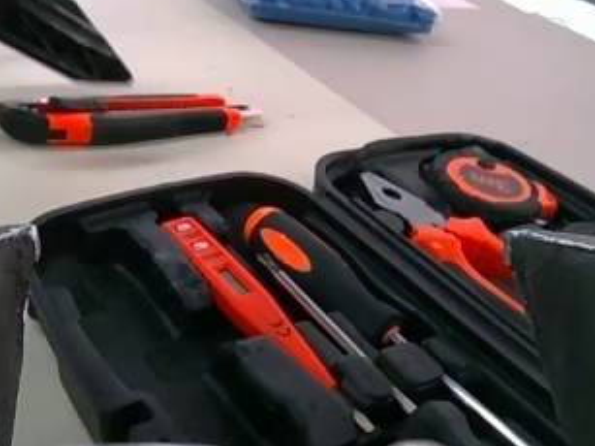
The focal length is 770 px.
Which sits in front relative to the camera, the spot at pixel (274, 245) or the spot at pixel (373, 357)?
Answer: spot at pixel (373, 357)
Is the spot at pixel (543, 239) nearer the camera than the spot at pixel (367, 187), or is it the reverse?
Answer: spot at pixel (543, 239)
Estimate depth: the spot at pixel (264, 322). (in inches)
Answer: 10.8
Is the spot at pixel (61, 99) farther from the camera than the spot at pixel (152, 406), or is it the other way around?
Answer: spot at pixel (61, 99)
